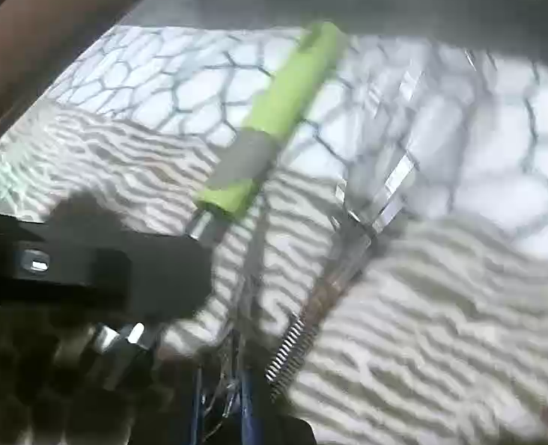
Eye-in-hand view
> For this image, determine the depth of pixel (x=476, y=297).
13.1 cm or so.
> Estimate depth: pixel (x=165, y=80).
It's roughly 28.0 cm from the lens.
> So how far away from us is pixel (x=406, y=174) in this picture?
About 16.7 cm from the camera.
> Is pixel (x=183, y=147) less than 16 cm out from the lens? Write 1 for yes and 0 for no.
0
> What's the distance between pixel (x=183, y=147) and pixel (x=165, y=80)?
My estimate is 7.8 cm.
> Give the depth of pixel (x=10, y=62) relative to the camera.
69.0 cm, roughly.
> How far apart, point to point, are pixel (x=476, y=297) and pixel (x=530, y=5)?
Roughly 17.0 cm.
